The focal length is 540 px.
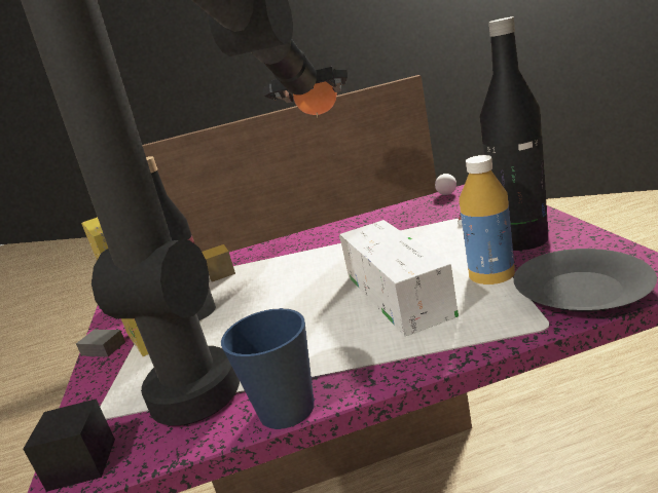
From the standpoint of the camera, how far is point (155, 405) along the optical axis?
0.55m

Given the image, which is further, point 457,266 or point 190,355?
point 457,266

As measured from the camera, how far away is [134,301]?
0.51m

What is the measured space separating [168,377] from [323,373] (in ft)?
0.53

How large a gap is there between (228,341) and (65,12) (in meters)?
0.31

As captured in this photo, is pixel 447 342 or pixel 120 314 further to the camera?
pixel 447 342

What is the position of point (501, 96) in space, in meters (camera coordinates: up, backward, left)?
(0.191, -0.691, -0.218)

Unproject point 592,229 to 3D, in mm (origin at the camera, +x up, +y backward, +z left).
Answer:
(24, -769, -372)

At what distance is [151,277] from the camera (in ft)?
1.64

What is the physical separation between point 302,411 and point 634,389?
1507 mm

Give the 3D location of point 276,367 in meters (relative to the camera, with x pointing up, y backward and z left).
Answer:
(-0.108, -0.485, 0.047)

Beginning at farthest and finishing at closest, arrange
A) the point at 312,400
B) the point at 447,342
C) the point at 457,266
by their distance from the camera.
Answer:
the point at 457,266 → the point at 447,342 → the point at 312,400

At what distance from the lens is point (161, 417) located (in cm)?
55.5

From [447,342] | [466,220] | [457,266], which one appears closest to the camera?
[447,342]

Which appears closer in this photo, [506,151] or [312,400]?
[312,400]

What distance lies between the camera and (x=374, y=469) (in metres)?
1.58

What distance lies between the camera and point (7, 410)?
2.32 meters

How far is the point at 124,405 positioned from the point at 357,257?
12.90 inches

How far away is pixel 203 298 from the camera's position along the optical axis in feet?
1.81

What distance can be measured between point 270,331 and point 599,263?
40.5 cm

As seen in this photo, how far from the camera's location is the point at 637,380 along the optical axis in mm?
1687

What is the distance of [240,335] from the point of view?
1.770 ft

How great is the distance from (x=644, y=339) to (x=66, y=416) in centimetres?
188.8
